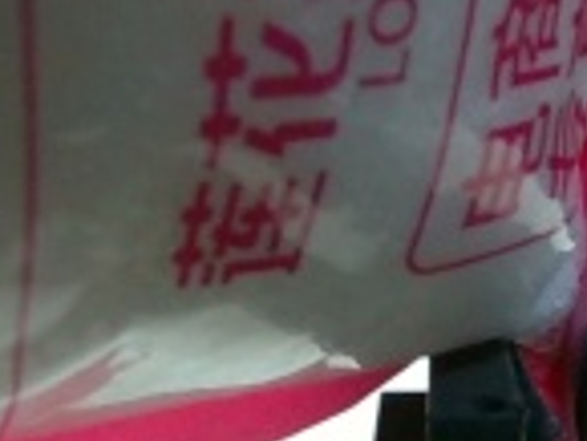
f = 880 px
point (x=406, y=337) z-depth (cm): 8.5
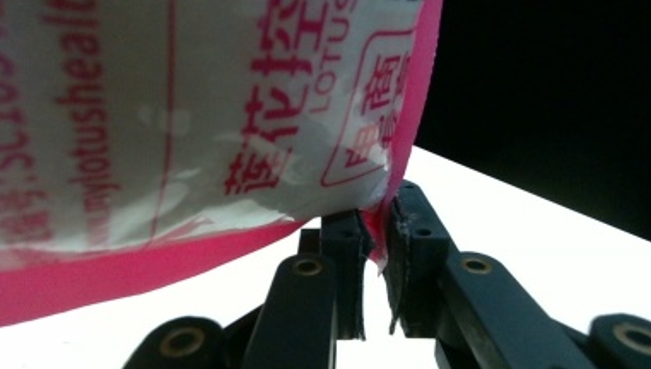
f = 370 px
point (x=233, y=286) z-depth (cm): 19.4
